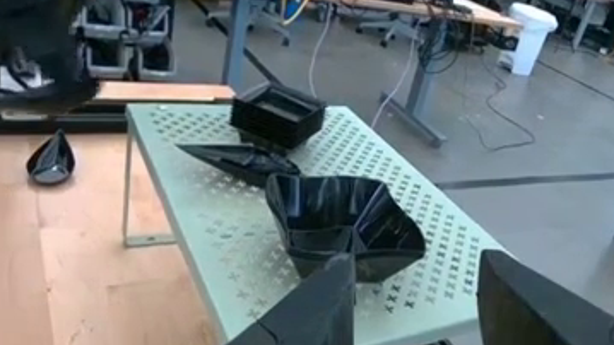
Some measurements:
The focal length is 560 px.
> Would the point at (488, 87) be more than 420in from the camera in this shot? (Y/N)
N
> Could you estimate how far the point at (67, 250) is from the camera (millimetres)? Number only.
557
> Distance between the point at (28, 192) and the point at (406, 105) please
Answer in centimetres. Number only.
303.3
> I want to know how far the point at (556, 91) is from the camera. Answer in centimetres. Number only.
473.8
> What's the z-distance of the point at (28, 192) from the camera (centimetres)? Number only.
63.0
